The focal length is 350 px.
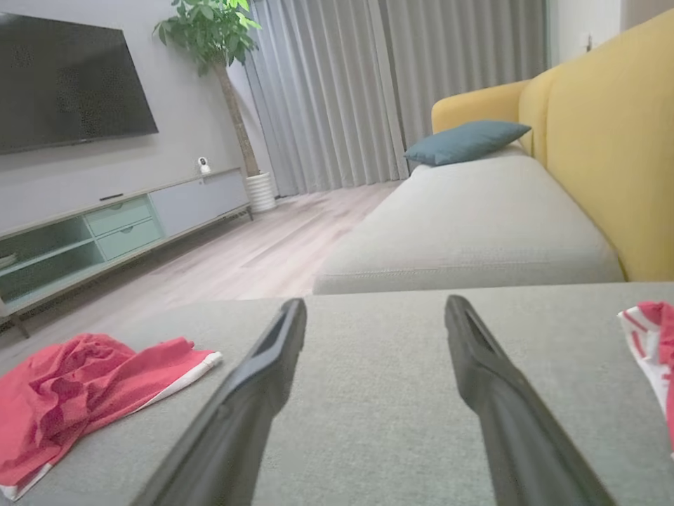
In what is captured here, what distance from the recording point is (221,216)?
120.05 inches

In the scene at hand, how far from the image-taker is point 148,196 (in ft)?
8.024

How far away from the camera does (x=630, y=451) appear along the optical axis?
0.167 metres

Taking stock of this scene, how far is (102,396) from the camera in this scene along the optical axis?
1.128ft

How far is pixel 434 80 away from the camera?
3413 mm

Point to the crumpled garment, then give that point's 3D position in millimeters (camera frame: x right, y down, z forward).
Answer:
(69,401), at (-244, 136, 323)

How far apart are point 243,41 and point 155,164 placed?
1431 mm

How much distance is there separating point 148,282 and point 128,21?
2016 mm

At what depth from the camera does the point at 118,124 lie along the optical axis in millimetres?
2533

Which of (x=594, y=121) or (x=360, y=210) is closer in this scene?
(x=594, y=121)

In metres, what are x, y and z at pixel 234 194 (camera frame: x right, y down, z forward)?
(-0.898, -0.511, 3.202)

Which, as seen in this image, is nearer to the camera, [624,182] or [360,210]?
[624,182]

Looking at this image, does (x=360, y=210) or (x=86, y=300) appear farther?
(x=360, y=210)

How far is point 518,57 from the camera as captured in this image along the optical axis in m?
3.079

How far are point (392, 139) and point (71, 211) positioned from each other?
2820mm

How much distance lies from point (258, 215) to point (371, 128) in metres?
1.500

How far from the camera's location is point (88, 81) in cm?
237.0

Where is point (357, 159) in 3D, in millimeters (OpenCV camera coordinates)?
(231, -1040, 3944)
